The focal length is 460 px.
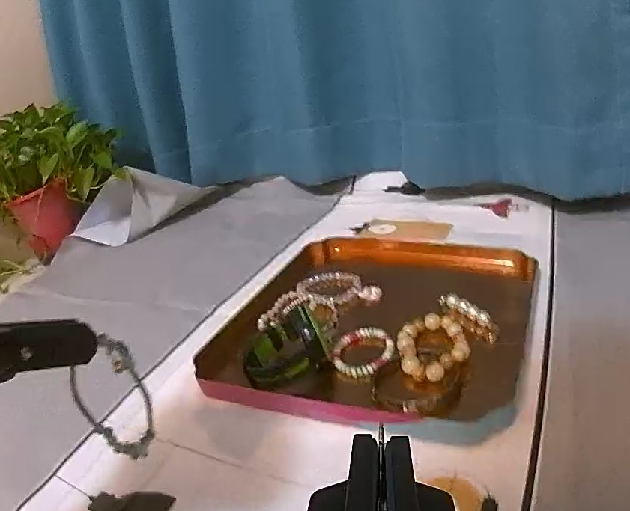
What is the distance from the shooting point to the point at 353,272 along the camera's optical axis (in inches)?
19.27

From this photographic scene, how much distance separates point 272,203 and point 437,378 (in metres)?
0.526

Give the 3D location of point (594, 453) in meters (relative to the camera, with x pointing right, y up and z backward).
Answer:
(0.160, -0.111, -0.212)

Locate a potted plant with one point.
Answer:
(34, 184)

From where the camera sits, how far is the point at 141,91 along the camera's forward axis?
0.789m

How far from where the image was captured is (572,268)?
411 millimetres

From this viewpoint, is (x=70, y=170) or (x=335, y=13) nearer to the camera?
(x=335, y=13)

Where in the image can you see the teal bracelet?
[114,408]

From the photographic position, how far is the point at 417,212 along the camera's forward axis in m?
0.617

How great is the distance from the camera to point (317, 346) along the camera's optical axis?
0.330m

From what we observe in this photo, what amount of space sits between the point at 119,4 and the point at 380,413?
2.972 ft

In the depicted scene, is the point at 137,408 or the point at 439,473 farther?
the point at 137,408

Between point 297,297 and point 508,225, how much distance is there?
0.275 meters

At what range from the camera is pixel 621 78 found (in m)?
0.433

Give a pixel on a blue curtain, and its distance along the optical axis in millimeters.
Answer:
(374,7), 613 millimeters

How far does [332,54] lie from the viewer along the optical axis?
664 millimetres

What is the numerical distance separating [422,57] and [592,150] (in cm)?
24.6

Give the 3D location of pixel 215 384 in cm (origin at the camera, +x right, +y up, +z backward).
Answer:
(-7.6, -9.3, -32.8)

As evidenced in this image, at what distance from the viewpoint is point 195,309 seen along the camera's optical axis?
1.581ft

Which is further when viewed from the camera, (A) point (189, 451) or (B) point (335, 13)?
(B) point (335, 13)

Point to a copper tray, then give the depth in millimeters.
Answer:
(293,402), 296 millimeters
